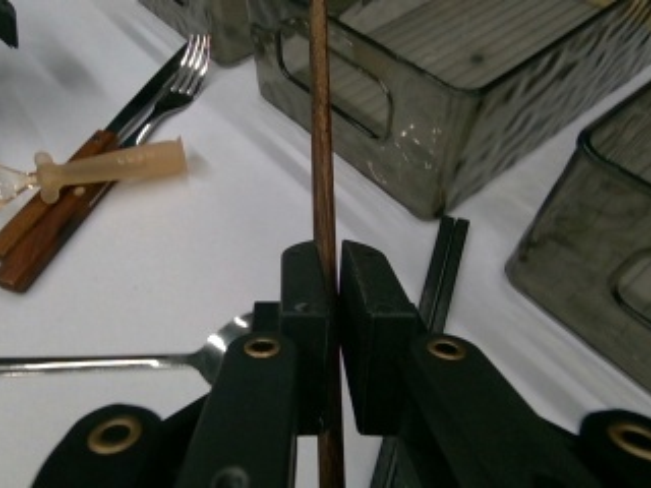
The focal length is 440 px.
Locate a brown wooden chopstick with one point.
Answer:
(322, 123)

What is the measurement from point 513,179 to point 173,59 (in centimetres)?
23.9

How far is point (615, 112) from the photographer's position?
0.151 metres

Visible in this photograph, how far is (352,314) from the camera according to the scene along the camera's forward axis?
0.273 feet

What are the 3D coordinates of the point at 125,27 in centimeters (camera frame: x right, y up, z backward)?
(-16.3, 17.7, -34.5)

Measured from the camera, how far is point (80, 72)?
0.311m

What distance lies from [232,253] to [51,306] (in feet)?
0.294

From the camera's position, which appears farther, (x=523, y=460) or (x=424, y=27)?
(x=424, y=27)

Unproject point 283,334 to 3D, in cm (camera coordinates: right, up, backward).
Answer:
(-0.7, -1.5, -7.3)

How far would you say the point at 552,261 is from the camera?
17.7 centimetres

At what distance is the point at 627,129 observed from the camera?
177mm

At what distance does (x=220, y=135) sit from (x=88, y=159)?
3.05 inches

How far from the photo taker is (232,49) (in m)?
0.299

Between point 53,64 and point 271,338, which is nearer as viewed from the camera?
point 271,338

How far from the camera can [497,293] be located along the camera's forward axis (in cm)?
20.0

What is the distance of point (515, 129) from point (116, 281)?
0.201 meters

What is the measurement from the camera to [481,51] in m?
0.309

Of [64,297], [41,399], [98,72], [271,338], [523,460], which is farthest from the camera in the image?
[98,72]
